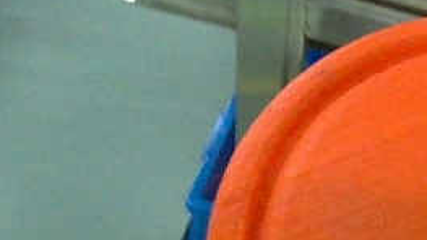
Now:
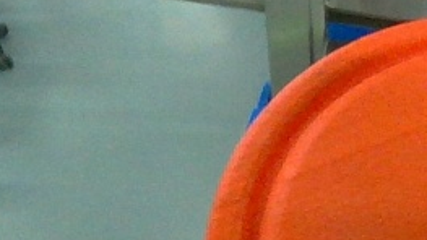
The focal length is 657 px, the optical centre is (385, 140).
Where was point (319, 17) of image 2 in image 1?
[297, 42]
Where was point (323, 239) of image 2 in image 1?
moved
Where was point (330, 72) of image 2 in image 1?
moved
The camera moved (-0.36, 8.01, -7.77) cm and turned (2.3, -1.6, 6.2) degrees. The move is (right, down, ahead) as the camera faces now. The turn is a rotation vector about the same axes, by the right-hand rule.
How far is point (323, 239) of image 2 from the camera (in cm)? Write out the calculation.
Same point in image 1: it moved, so can't triangulate
Depth: about 6.9 cm
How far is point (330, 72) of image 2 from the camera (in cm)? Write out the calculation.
Same point in image 1: it moved, so can't triangulate
Depth: about 6.9 cm
